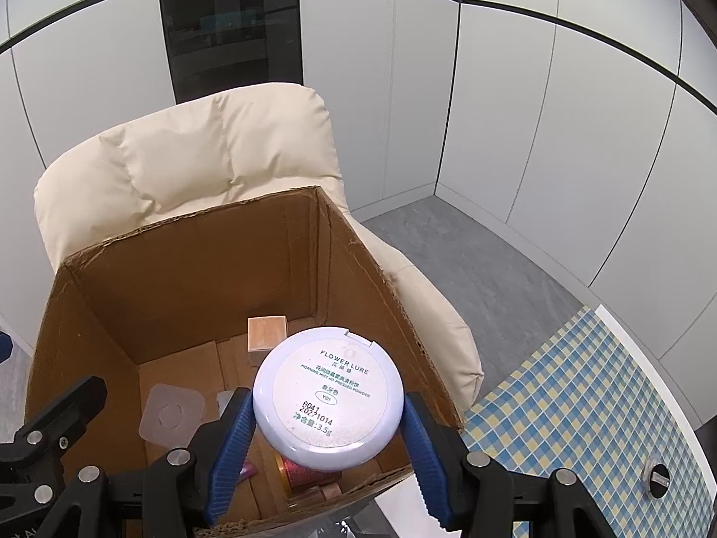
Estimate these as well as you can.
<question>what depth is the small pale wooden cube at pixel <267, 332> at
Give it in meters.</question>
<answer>Maybe 0.397 m.</answer>
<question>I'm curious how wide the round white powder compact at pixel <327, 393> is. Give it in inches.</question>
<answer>2.2 in</answer>
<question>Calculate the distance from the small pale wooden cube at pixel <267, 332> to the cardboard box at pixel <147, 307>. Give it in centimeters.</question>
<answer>I'd say 15.6 cm.</answer>
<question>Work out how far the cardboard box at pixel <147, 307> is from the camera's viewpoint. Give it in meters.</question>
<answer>0.343 m, roughly.</answer>
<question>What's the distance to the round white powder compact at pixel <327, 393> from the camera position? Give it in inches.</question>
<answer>Somewhere near 4.4 in.</answer>
